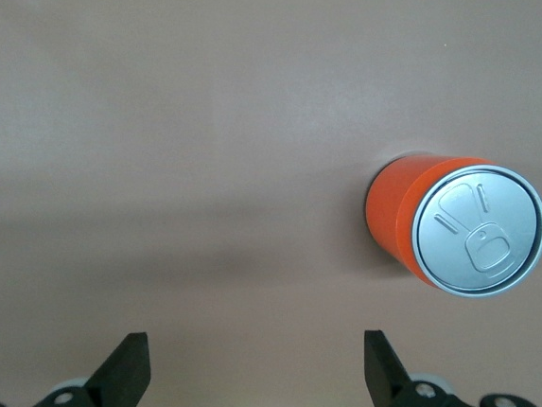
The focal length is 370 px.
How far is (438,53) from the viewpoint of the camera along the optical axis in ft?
1.955

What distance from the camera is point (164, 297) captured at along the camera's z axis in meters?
0.670

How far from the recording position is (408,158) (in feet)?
1.924

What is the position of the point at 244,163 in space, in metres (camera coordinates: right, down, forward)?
(-0.045, -0.069, 0.631)

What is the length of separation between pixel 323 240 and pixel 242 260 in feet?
0.489

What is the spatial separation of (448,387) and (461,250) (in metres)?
0.397

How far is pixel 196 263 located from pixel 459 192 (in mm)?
443

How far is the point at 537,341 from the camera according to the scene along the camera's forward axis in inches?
26.20

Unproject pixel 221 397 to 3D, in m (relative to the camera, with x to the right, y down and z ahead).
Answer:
(-0.094, 0.369, 0.698)

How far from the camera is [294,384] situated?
2.265 feet

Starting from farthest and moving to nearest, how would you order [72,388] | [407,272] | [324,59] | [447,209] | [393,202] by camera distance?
[407,272] > [324,59] > [393,202] > [447,209] > [72,388]

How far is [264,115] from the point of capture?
618 mm

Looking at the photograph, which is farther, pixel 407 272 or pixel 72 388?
pixel 407 272

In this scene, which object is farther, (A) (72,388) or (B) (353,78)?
(B) (353,78)

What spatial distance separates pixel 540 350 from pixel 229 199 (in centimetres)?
64.6

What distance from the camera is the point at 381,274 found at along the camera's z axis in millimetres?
654

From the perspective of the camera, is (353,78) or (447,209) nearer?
(447,209)

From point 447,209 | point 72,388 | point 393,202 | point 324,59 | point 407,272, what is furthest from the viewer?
point 407,272

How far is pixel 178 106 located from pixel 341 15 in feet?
1.013

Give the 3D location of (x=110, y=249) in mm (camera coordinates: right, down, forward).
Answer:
(-287, 82, 659)

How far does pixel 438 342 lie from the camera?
670mm

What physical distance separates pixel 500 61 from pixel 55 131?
0.761 m

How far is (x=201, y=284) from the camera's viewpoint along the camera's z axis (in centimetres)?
66.5
